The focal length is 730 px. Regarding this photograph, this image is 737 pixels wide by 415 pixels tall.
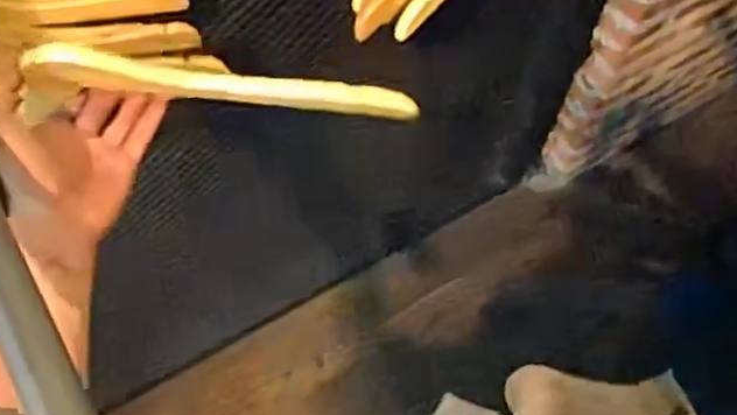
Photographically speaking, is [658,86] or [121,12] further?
[658,86]

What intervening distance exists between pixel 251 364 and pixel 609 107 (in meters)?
0.946

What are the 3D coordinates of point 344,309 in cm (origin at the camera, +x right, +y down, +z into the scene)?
(-5.4, 22.3, 158.1)

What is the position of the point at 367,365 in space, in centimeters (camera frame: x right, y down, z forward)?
(-0.3, 34.5, 158.3)

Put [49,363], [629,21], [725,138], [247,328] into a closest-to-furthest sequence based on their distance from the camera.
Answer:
[49,363] < [629,21] < [247,328] < [725,138]

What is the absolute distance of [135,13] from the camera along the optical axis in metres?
0.691

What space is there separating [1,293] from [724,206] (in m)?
1.904

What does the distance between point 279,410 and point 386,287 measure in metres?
0.355

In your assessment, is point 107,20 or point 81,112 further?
point 107,20

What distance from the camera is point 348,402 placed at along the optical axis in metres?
1.562

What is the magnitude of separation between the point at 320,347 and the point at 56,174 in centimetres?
115.1

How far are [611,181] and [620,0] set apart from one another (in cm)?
55.0

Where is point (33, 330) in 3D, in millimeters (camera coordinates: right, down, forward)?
(-167, 61, 350)

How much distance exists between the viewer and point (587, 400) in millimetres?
571

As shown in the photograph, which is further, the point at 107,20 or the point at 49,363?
the point at 107,20

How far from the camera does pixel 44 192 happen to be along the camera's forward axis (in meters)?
0.444

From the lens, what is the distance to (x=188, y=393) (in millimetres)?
1466

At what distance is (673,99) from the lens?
5.646ft

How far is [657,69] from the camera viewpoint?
157.1cm

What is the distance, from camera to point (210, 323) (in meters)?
1.479

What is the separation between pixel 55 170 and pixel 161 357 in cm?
106.3

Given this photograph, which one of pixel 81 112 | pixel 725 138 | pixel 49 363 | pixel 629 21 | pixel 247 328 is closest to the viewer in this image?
pixel 49 363

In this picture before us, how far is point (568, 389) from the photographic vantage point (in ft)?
1.891
